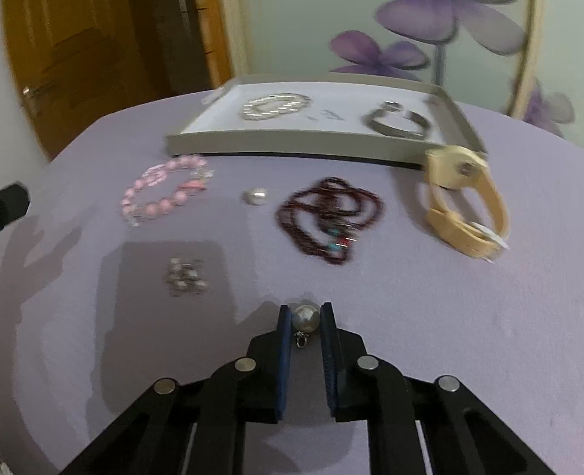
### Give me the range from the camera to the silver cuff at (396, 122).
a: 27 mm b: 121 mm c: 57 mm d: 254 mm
d

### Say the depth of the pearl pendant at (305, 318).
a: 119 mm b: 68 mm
a

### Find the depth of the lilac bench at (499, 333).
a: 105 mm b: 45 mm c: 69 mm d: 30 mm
a

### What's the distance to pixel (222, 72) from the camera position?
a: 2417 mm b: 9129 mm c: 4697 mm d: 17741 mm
a

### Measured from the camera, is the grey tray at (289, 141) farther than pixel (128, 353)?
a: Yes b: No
a

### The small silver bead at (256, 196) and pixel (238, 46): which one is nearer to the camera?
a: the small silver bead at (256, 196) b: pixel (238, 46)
a

